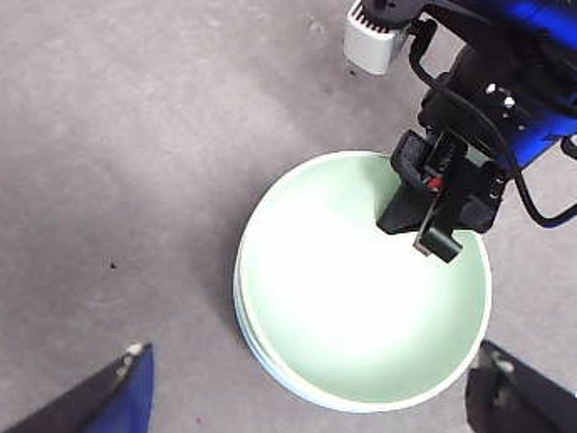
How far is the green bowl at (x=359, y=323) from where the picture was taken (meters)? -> Approximately 0.450 meters
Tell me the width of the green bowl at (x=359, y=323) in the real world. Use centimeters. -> Approximately 14.5 centimeters
